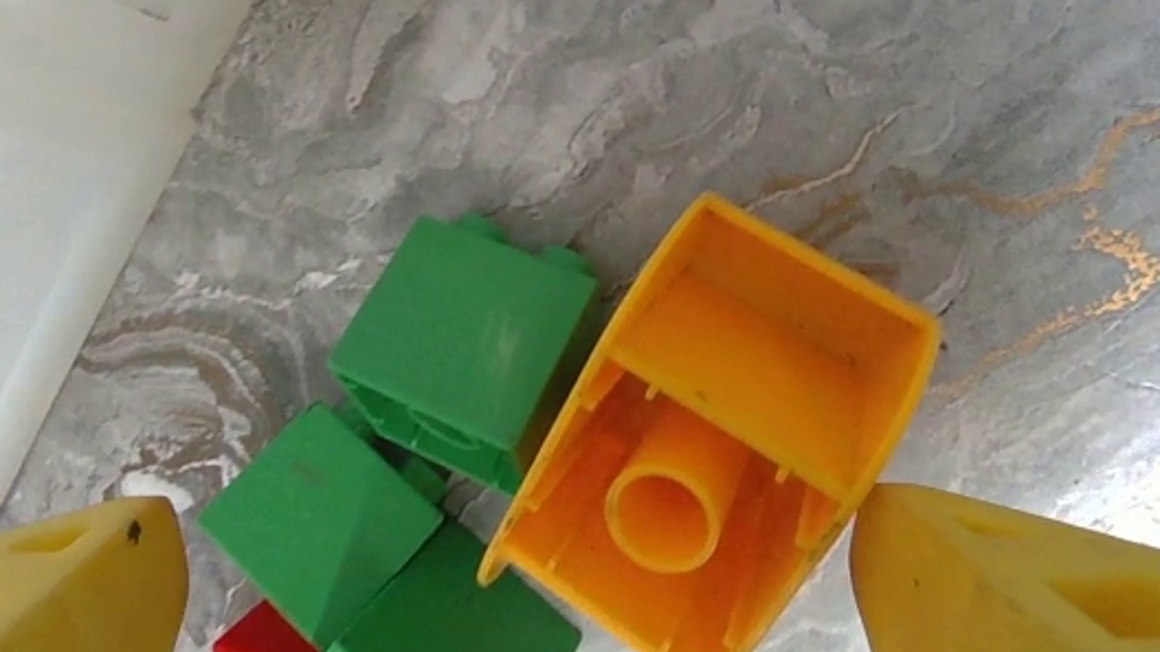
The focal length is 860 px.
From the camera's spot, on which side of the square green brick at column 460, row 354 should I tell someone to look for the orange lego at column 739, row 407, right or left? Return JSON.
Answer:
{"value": "right"}
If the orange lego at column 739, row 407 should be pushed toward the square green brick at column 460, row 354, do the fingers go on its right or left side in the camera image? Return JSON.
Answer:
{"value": "right"}
